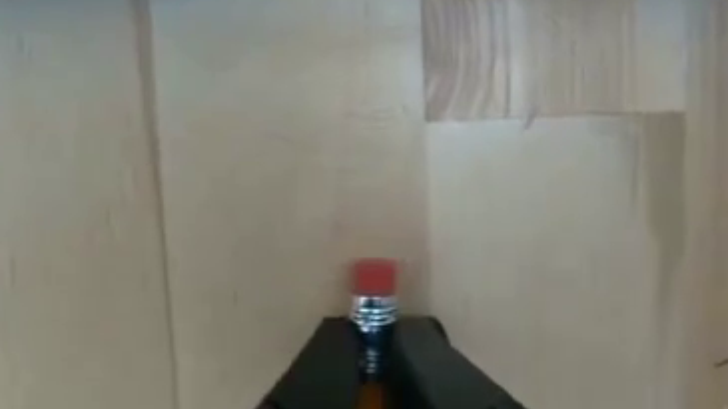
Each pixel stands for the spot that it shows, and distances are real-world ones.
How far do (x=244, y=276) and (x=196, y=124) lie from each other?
0.86 inches

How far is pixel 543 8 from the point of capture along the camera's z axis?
0.306 feet

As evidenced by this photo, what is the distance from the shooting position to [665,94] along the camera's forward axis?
9.8 cm

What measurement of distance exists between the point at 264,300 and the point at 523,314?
0.125 feet

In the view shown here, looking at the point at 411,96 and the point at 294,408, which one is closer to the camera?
the point at 294,408

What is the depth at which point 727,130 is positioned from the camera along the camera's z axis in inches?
3.94

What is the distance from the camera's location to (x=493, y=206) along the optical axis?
0.311ft

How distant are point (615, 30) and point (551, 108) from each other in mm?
14

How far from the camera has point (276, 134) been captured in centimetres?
8.8

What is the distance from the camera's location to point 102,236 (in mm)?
85

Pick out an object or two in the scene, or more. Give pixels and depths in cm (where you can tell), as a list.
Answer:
- metal band (373, 332)
- red eraser (373, 282): 9.2 cm

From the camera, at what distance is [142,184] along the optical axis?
0.280 ft

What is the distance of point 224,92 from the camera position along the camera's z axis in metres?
0.086

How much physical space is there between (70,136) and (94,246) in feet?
0.049

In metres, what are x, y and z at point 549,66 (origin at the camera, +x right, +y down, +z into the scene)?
(0.025, -0.019, 0.094)

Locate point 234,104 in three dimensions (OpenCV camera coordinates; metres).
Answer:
(-0.018, -0.013, 0.087)

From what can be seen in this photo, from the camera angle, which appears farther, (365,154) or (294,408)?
(365,154)
